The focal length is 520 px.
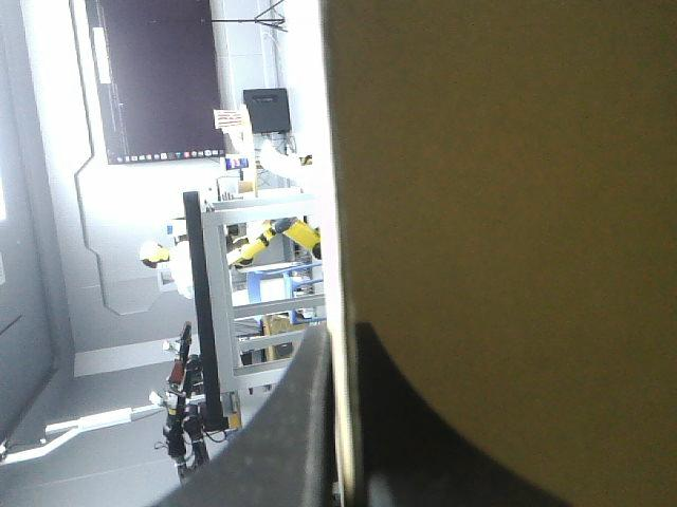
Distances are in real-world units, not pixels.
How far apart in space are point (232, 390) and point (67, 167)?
4220mm

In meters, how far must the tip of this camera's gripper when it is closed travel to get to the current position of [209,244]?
1.770

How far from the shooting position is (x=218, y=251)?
72.69 inches

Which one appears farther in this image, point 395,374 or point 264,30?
point 264,30

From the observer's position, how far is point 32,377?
4815 millimetres

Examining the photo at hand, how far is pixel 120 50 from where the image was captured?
5317mm

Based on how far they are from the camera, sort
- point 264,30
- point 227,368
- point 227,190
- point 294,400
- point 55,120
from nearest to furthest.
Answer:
point 294,400, point 227,368, point 227,190, point 55,120, point 264,30

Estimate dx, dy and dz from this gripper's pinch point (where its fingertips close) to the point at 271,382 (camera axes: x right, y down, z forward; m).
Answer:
(-0.238, 0.549, 1.826)

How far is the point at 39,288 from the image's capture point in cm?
515.8

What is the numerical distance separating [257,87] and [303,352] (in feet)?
20.383

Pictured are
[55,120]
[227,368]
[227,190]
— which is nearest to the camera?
[227,368]

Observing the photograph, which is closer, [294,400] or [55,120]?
[294,400]

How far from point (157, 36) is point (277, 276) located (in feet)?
9.215

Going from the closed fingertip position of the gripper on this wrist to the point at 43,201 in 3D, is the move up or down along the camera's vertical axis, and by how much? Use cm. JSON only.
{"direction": "up", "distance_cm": 28.7}

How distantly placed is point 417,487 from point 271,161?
2.677 metres

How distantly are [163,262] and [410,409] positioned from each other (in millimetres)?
3299

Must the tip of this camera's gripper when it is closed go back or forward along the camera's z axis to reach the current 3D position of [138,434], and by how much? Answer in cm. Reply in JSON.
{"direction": "forward", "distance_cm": 442.1}

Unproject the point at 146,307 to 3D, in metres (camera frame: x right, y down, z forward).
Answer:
(-2.024, 0.870, 5.641)

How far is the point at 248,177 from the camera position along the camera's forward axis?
4232 millimetres

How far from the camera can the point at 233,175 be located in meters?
4.365

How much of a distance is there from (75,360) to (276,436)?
616.0 centimetres

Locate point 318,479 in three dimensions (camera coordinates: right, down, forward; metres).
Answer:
(-0.002, 0.031, 0.064)

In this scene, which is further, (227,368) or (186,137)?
(186,137)

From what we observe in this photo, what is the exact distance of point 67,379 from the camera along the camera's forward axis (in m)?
5.305

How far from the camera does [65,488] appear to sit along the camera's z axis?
397.2cm

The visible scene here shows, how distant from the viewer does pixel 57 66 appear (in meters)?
5.125

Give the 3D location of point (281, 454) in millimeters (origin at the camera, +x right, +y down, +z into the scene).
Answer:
(-7, 30, 70)
